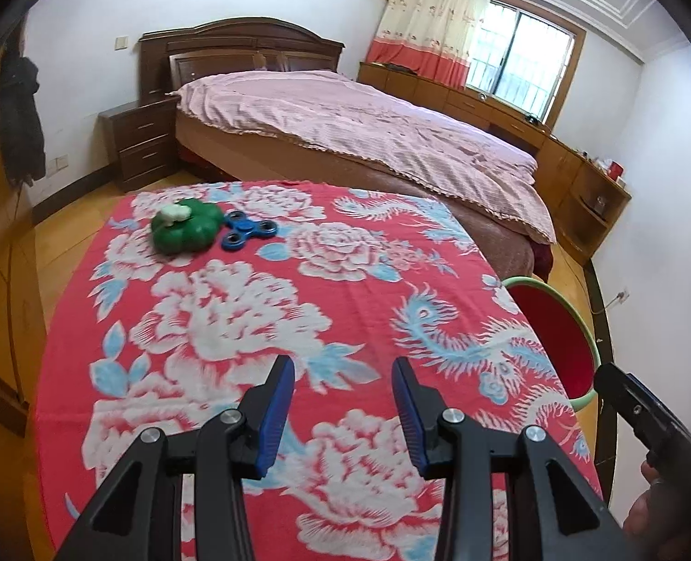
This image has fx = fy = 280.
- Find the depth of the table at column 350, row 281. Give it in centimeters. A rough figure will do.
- Estimated at 30 cm.
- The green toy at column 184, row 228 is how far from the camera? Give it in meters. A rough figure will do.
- The camera is 0.27 m from the green toy at column 184, row 228.
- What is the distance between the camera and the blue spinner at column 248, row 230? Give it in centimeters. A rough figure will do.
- Close to 32 cm.
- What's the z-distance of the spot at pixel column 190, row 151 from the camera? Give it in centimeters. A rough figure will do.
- Around 133 cm.
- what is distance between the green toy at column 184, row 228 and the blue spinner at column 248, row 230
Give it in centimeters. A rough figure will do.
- Best guess: 8 cm.
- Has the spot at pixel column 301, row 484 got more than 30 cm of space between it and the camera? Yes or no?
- No.
